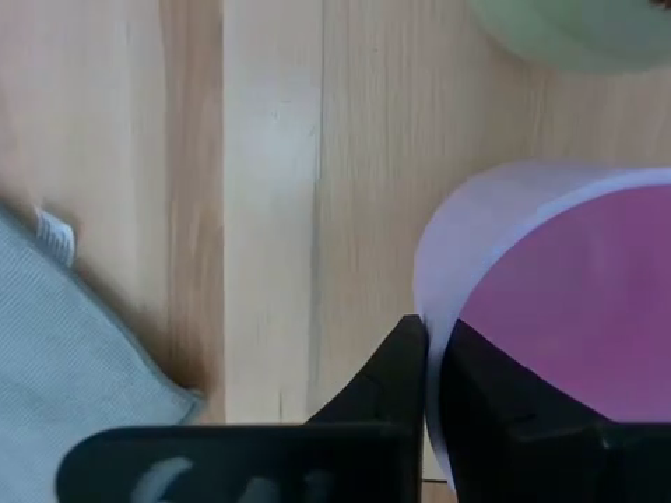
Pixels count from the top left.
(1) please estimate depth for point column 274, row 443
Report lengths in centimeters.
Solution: 3.5 centimeters
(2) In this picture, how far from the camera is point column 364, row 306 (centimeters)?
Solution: 23.1 centimeters
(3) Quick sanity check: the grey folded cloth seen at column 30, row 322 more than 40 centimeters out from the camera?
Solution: No
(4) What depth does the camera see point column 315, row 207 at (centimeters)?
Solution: 22.4 centimeters
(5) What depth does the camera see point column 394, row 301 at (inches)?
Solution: 9.0 inches
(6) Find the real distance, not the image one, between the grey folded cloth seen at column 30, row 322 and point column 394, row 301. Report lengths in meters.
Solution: 0.180 meters
